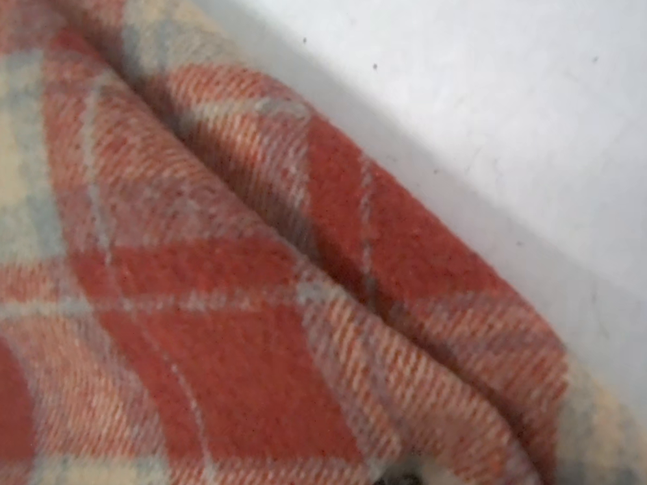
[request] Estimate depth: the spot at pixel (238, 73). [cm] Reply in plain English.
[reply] The spot at pixel (238, 73) appears at a camera distance of 10.1 centimetres.
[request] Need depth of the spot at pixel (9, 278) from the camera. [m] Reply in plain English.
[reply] The spot at pixel (9, 278) lies at roughly 0.114 metres from the camera.
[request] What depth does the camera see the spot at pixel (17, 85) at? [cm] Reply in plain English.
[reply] The spot at pixel (17, 85) has a depth from the camera of 10.9 centimetres.
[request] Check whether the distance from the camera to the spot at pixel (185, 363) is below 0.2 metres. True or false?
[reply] true
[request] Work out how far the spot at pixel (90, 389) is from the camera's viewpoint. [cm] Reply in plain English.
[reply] Along the camera's viewing axis, the spot at pixel (90, 389) is 10.9 centimetres out.
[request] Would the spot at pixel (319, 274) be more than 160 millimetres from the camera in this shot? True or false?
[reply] false
